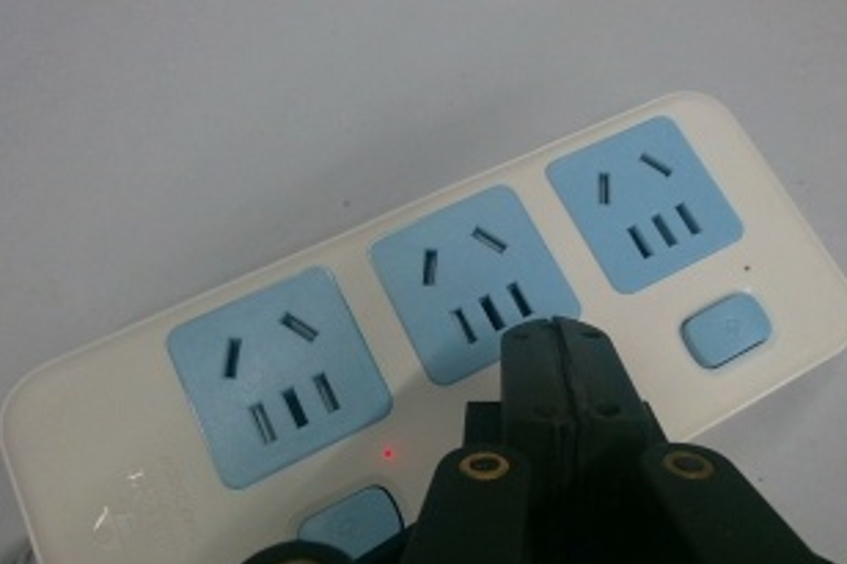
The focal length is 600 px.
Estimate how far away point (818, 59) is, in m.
0.18
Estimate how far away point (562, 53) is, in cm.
17.6
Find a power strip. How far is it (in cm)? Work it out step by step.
Pixel: (438, 331)
Edges: (33, 540), (798, 215)
Size in pixels = √((798 − 33)² + (540 − 215)²) = 831 px
Real size ≈ 16.6 cm
Distance from the camera = focal length × real size ÷ size in pixels = 600 × 16.6 ÷ 831 = 12.0 cm
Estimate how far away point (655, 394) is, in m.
0.12
